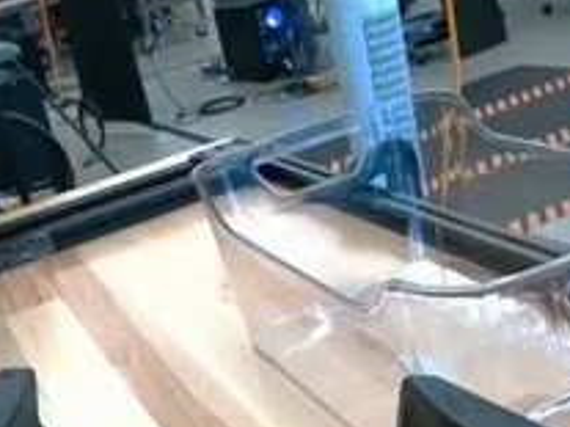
**Question:** How far into the scene is point (307,78), counting from the camera in centimeters? Just the number.
**Answer:** 435.9

**Question:** Measure the straight-line distance from point (389,414) to point (9,356). (Unit: centimeters) Just the number.
**Answer:** 25.4

**Question:** Straight-line distance, point (180,108) to point (502,417) in centimeters? Just the number.
**Answer:** 405.9

**Question:** Straight-line distance, point (169,362) to point (307,78) in centimeters? Just the number.
**Answer:** 392.5

**Question:** Say the depth of point (169,362). (Unit: centimeters) Just the number.
**Answer:** 50.3

**Question:** Find the distance between point (554,130) and the camera. (Unit: centimeters) Just the number.
**Answer:** 353.2

**Question:** is the camera less than 800 centimetres away from point (180,108)
Answer yes or no.
**Answer:** yes

**Question:** Say whether point (502,417) sits closer to the lens than point (9,356) does. Answer yes or no.
**Answer:** yes

